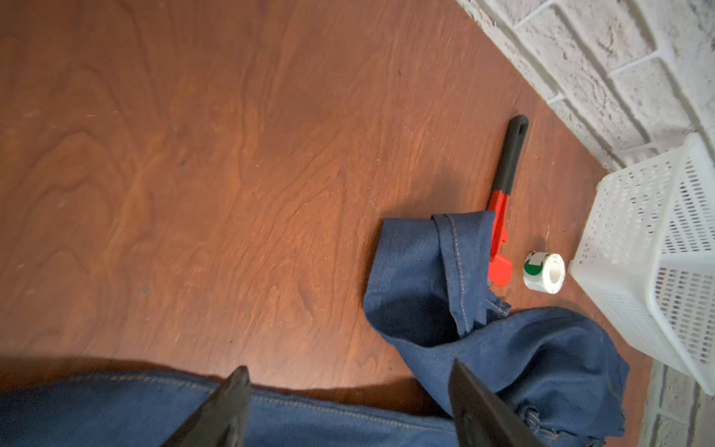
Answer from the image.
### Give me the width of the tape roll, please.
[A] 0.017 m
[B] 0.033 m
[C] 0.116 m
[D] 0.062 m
[D]

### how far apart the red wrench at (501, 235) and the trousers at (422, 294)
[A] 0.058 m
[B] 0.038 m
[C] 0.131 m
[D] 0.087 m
[C]

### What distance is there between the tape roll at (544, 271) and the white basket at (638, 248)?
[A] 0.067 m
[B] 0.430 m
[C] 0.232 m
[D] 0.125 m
[D]

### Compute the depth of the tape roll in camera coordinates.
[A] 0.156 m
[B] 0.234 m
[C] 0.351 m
[C]

